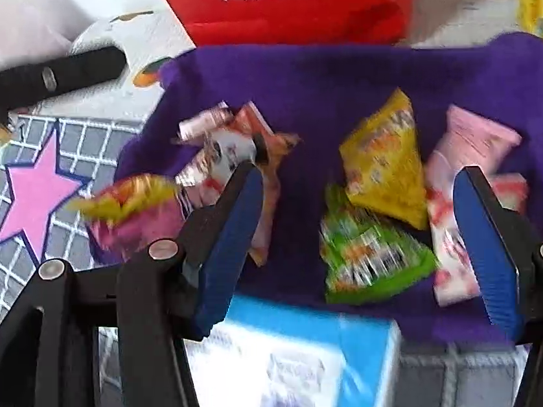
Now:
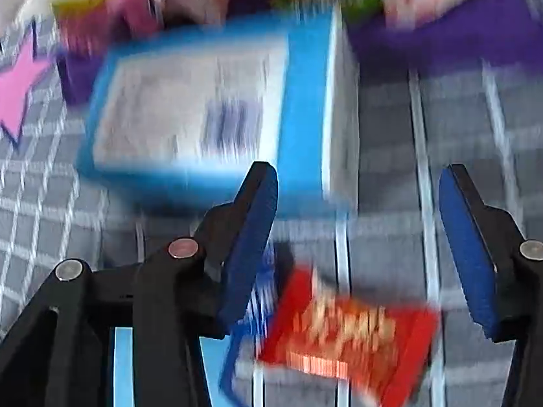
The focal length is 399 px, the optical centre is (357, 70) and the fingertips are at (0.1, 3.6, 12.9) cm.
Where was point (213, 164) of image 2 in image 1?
out of view
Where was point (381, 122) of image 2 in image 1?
[416, 388]
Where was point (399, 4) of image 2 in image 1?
[453, 271]
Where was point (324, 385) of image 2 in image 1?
out of view
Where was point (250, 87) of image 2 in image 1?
[304, 394]
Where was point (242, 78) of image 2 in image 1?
[296, 383]
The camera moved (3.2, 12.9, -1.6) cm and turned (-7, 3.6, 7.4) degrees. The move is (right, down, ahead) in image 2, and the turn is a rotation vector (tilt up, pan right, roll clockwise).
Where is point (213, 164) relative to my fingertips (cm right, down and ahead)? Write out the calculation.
Same point in image 1: out of view, so can't triangulate
Depth by eye ≈ 16.2 cm
Right of the camera ≈ -6.3 cm
Down from the camera ≈ 4.1 cm
From the fingertips = (right, down, depth) - fingertips = (-6.3, 4.1, 16.2) - (0.1, 3.6, 12.9) = (-6.4, 0.5, 3.3) cm
Between the fingers? no
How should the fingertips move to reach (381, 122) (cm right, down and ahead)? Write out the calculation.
Same point in image 1: (416, 388)
Lens distortion: too large to triangulate
Depth by eye ≈ 22.0 cm
Right of the camera = (x - centre x) × depth / focal length = (381 - 357) × 22.0 / 399 = 1.3 cm
Down from the camera = (y - centre y) × depth / focal length = (122 - 70) × 22.0 / 399 = 2.9 cm
From the fingertips = (right, down, depth) - fingertips = (1.3, 2.9, 22.0) - (0.1, 3.6, 12.9) = (1.2, -0.7, 9.1) cm
Between the fingers? no
